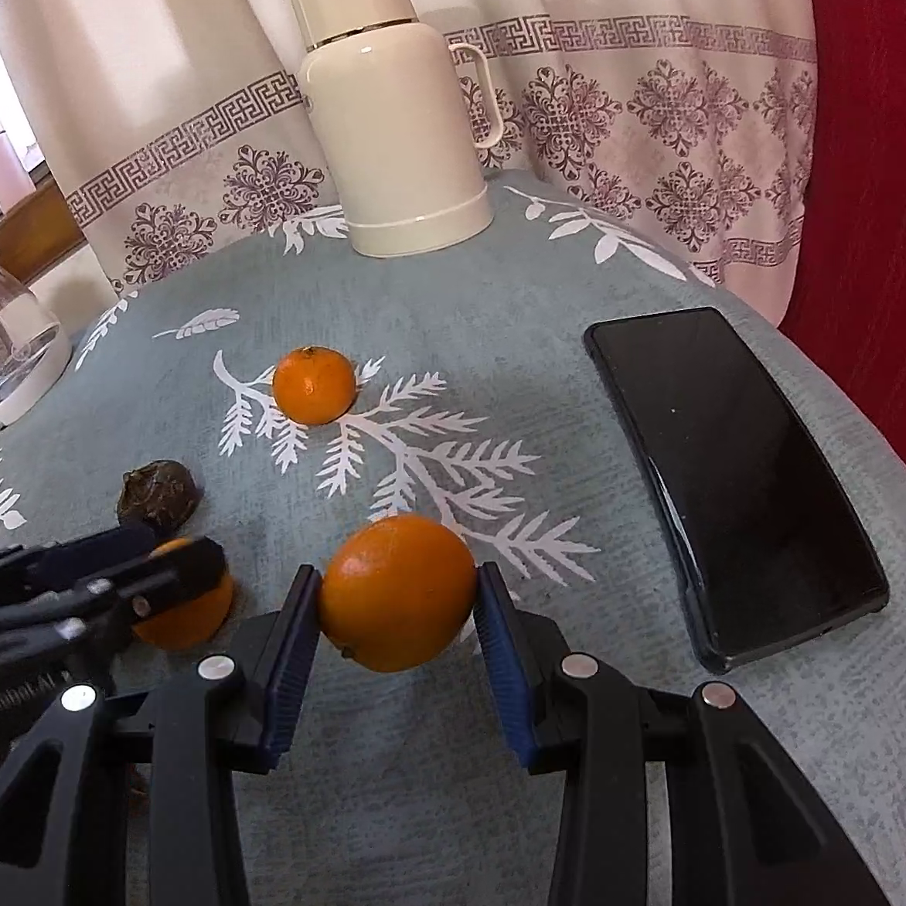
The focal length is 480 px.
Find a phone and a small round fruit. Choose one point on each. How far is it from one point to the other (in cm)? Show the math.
Phone: at (778, 560), depth ≈ 11.1 cm
Small round fruit: at (400, 581), depth ≈ 10.3 cm
Difference in the image plane ≈ 11.8 cm
Depth difference = 11.1 - 10.3 = 0.8 cm
Total distance = √(difference in the image plane² + depth difference²) = √(11.8² + 0.8²) = 11.8 cm
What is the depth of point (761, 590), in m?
0.11
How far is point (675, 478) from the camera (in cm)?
14.4
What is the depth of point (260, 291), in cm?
36.8
